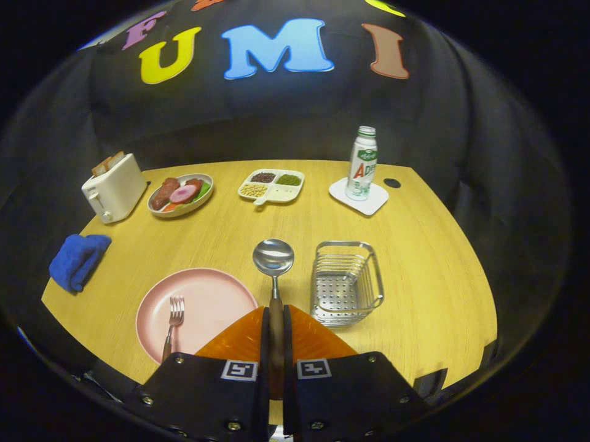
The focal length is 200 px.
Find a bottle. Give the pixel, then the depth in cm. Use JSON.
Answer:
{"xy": [362, 162], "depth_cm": 41.4}

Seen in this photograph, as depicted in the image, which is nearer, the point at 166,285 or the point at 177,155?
the point at 166,285

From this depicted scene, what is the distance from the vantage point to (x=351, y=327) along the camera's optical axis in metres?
0.242

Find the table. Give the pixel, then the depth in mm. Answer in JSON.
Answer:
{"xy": [432, 275], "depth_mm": 297}

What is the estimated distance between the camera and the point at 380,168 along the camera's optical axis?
2.096 ft

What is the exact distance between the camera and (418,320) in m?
0.234

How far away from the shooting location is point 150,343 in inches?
7.40

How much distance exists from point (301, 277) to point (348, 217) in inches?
7.81

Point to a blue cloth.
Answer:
(80, 261)

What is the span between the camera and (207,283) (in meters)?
0.291

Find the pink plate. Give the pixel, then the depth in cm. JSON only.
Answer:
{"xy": [214, 295], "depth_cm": 27.7}

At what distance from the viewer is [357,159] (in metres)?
0.416

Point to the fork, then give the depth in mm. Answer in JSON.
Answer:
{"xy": [176, 314], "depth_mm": 245}

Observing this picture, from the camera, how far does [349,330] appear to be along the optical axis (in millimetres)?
239

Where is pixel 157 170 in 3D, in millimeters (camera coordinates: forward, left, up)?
(724, 605, 271)

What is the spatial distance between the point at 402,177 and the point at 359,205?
274mm

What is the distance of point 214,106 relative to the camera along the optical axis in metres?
0.551

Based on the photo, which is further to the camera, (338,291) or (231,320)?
(338,291)

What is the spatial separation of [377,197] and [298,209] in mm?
208

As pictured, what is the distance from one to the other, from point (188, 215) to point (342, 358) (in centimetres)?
49.5

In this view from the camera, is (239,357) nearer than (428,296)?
Yes

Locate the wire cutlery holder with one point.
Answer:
(345, 288)

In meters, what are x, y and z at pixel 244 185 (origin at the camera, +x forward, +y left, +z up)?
(0.540, 0.137, 0.116)
